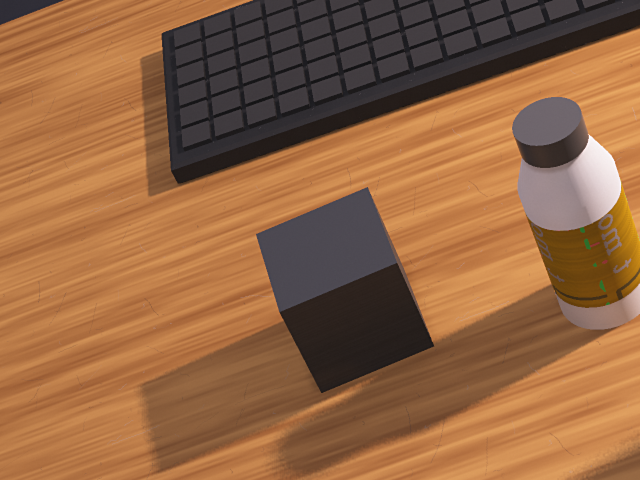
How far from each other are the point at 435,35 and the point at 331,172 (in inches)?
3.82

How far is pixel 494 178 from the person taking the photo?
3.074 feet

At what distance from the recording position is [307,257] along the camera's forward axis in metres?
0.854

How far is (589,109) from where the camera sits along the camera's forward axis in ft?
3.115

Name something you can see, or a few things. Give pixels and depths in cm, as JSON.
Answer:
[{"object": "block", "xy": [343, 290], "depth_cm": 83.5}]

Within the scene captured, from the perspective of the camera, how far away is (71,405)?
0.924m

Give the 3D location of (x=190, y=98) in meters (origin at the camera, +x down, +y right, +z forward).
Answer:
(-0.079, -0.072, 1.044)

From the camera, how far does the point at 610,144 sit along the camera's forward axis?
0.926 meters

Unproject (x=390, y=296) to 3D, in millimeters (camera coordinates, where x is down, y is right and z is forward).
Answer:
(26, 32, 843)

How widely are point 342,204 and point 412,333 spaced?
0.069 m

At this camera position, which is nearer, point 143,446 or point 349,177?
point 143,446

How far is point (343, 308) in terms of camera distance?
842 mm

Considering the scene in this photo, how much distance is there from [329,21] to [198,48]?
79 millimetres

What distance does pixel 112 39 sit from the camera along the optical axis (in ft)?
3.757

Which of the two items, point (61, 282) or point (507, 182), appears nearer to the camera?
point (507, 182)

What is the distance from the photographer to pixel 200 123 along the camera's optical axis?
1024 mm

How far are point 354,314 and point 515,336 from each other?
7.5 cm

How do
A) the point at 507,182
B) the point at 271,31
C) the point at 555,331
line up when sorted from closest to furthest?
the point at 555,331, the point at 507,182, the point at 271,31
